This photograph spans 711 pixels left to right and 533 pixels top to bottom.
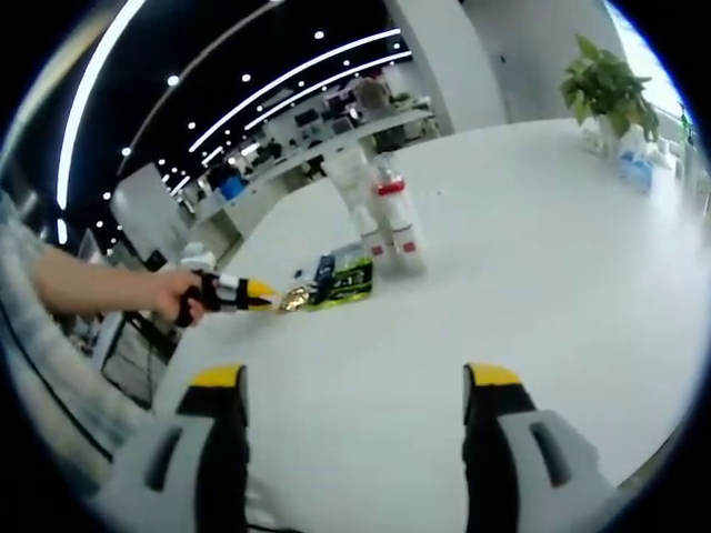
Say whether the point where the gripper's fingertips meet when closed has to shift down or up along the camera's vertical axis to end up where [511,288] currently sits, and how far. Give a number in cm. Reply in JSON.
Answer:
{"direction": "up", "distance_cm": 2.7}

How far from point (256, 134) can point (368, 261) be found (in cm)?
587.5

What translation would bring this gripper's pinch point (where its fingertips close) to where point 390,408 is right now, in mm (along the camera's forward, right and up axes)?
(71, 23, -88)

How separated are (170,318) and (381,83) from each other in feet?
13.927

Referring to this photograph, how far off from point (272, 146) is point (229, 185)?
9.099ft

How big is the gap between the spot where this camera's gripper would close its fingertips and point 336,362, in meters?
0.161

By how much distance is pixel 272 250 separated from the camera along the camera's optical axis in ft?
2.094

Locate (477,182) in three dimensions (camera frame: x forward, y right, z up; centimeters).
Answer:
(45.7, 27.7, 18.7)

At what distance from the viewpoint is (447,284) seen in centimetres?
29.0

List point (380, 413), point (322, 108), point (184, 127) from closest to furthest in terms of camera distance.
point (380, 413), point (184, 127), point (322, 108)

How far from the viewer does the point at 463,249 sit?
324 millimetres

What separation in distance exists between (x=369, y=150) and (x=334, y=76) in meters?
3.489

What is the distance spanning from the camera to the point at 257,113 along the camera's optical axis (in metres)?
4.438

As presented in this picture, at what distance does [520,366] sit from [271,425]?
287mm

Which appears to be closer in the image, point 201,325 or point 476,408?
point 476,408

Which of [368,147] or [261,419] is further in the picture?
[368,147]

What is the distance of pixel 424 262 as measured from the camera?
1.061ft

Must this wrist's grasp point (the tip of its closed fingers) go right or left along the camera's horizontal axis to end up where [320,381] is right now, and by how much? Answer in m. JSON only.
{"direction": "left", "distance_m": 0.054}

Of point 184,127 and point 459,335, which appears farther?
point 184,127

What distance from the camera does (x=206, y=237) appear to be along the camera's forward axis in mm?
3108

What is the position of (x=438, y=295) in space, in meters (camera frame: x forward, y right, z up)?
(0.283, 0.105, -0.040)

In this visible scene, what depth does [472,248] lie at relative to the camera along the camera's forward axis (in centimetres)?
31.8

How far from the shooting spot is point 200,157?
424.9 centimetres

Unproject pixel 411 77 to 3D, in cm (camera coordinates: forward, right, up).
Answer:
(396.8, 128.6, 433.4)

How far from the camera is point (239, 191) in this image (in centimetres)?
273.2

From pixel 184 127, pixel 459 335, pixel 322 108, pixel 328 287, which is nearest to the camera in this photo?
pixel 459 335

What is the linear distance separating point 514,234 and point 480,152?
1.467ft
